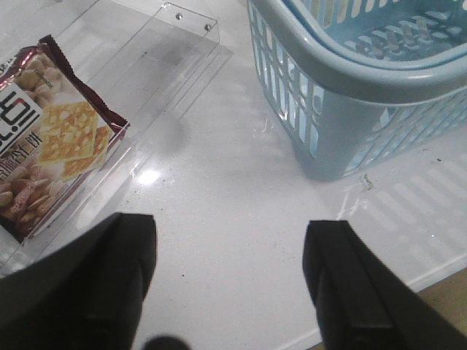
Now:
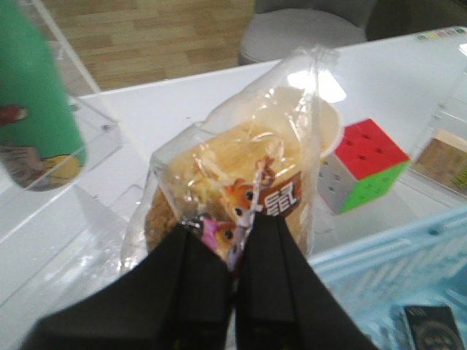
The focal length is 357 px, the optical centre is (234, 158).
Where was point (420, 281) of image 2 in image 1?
out of view
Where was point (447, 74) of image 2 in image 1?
out of view
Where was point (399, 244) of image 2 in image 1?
out of view
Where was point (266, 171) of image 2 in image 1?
out of view
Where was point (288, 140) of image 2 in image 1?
out of view
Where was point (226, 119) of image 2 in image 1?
out of view
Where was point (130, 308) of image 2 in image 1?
on the gripper
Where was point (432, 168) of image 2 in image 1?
out of view
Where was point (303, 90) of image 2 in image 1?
out of view
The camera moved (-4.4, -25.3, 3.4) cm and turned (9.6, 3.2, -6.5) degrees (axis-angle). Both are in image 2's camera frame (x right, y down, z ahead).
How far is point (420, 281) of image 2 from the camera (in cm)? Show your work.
Match in image 1: out of view, so can't triangulate
Estimated depth ≈ 41.5 cm
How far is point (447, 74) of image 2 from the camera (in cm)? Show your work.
Match in image 1: out of view, so can't triangulate
Estimated depth ≈ 75.8 cm
